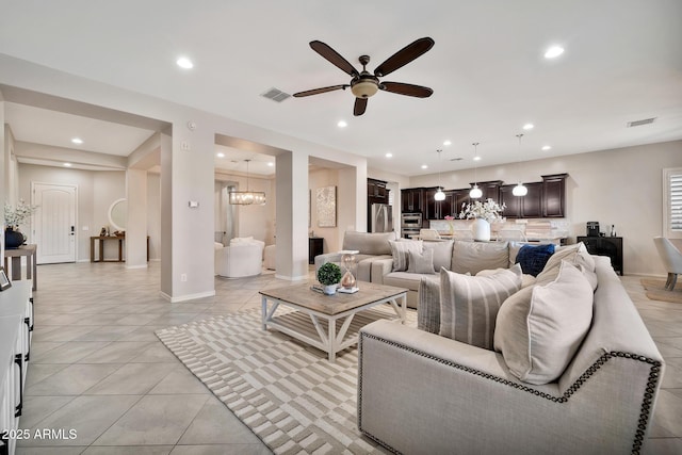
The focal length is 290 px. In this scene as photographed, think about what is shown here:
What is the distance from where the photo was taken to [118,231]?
8.44m

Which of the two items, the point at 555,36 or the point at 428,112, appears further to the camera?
the point at 428,112

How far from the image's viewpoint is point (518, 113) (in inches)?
175

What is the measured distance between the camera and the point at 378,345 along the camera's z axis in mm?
1385

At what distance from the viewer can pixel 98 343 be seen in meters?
2.69

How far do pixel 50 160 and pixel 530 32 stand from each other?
30.6ft

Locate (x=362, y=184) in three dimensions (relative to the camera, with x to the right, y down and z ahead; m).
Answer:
(0.54, -1.06, 7.24)

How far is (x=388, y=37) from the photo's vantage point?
2.64 meters

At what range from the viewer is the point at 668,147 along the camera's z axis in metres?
6.04

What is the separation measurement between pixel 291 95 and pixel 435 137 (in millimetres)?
3172

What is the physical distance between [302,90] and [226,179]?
6.35 m

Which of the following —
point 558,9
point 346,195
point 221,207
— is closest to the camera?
point 558,9

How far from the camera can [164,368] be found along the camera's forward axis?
2.26 metres

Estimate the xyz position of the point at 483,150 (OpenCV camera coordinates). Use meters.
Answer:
(3.30, -1.78, 6.76)

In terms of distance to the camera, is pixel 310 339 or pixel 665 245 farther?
pixel 665 245

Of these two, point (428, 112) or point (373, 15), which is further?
point (428, 112)

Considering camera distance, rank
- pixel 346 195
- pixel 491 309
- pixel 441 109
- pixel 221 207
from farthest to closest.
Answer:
pixel 221 207 → pixel 346 195 → pixel 441 109 → pixel 491 309

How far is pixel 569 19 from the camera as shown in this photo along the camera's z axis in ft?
7.84

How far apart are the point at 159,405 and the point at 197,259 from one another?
276 cm

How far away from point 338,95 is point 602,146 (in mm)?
6327

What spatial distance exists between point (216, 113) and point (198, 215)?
5.18ft

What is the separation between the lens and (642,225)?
6.30 meters

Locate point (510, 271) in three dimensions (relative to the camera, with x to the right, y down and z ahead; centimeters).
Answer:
(96, 25, 164)
